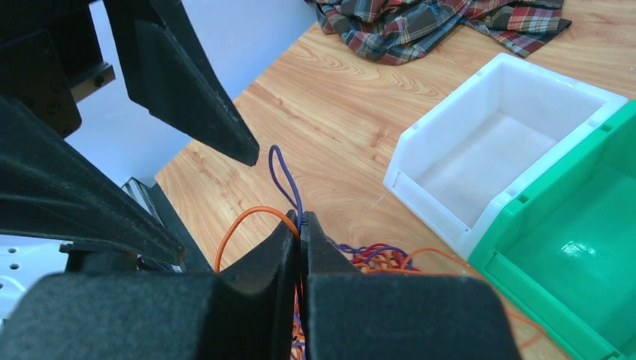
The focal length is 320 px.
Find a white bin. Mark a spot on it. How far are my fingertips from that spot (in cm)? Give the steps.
Where the fingertips would meet: pixel (302, 220), depth ≈ 14.9 cm
White bin: pixel (508, 123), depth ≈ 37.5 cm
Forward = object depth − fingertip depth = 37.5 − 14.9 = 22.6 cm
Right of the fingertips ≈ 23.3 cm
Down from the fingertips ≈ -8.4 cm
Distance = √(forward² + right² + down²) = √(22.6² + 23.3² + (-8.4)²) = 33.5 cm
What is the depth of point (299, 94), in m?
0.564
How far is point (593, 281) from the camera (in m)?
0.269
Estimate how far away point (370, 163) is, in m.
0.427
